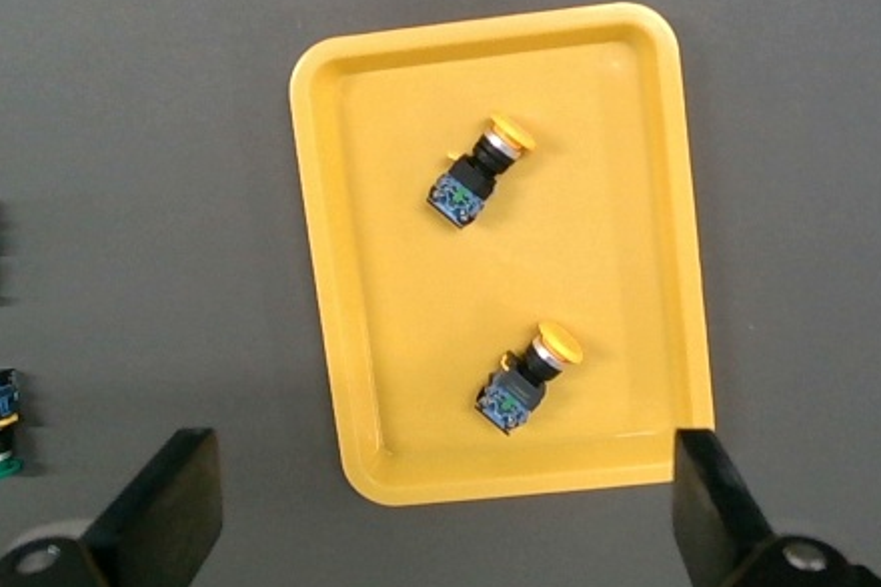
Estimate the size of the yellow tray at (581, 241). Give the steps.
Physical size ≈ 33.1 cm
Opposite edges: (478, 21), (530, 491)
Size in pixels = √((530 − 478)² + (491 − 21)²) = 473 px
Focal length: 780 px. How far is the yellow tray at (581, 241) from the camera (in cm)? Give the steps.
Depth = focal length × physical size / size in pixels = 780 × 33.1 / 473 = 54.6 cm
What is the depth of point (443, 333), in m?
0.569
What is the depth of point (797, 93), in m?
0.539
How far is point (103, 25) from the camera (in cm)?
56.5
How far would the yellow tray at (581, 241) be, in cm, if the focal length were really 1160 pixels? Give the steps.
Depth = focal length × physical size / size in pixels = 1160 × 33.1 / 473 = 81.2 cm
